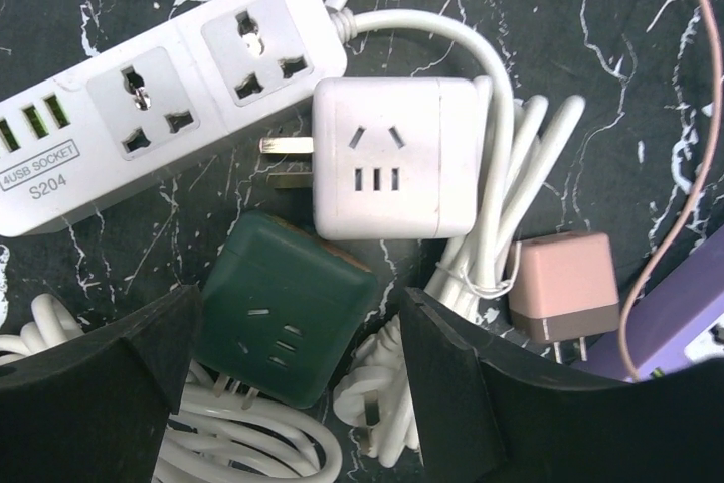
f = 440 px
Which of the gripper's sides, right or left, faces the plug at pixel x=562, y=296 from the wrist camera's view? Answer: right
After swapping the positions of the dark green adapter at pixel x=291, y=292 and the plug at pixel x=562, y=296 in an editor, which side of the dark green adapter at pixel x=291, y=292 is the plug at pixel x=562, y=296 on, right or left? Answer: left
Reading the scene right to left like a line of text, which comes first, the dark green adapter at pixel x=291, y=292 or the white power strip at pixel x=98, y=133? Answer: the dark green adapter
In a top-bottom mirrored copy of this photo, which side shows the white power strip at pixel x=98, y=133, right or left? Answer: left
